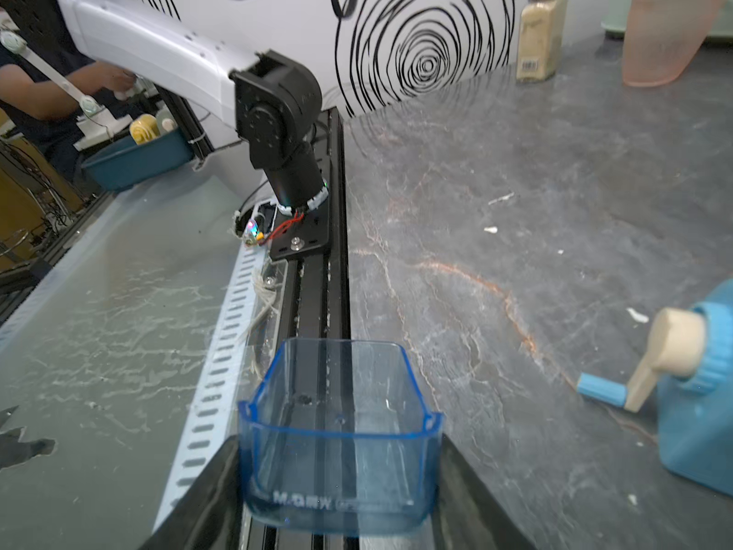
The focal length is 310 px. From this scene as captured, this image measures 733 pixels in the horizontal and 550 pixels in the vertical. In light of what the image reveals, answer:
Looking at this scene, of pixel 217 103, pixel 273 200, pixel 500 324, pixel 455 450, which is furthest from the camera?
pixel 273 200

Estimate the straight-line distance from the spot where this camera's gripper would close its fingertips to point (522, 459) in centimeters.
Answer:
12.8

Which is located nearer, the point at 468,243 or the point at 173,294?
the point at 468,243

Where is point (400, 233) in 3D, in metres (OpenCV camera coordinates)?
(0.033, -0.039, 0.319)

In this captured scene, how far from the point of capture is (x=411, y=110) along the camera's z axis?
517mm

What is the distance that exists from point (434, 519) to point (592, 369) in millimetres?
156

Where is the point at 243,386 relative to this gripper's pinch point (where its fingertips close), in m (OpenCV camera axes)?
(-0.090, 0.032, 0.142)

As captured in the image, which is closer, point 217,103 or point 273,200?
point 217,103

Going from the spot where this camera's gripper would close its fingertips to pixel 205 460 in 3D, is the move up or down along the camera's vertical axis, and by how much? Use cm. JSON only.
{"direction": "down", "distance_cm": 7.1}

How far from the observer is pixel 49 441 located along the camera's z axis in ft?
0.796

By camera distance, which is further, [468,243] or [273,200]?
[273,200]

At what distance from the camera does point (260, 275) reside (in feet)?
1.053

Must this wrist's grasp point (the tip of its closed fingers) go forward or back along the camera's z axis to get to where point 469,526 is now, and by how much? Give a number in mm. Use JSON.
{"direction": "back", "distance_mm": 25}

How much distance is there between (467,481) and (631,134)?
15.56 inches

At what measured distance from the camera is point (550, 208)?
0.293m

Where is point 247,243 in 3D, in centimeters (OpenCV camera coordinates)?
(-14.0, -3.5, 34.5)

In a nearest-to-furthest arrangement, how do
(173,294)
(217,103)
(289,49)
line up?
1. (217,103)
2. (173,294)
3. (289,49)

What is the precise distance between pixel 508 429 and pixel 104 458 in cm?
29.3

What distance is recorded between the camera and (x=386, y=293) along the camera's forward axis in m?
0.272

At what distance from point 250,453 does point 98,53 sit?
40.2cm

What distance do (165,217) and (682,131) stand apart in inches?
25.73

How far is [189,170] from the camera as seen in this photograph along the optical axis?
1.980 ft

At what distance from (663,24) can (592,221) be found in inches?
9.39

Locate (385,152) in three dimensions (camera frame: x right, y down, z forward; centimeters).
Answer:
(2.5, -16.4, 44.4)

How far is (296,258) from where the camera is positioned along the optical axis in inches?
12.87

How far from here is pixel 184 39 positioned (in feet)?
0.894

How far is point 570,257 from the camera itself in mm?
254
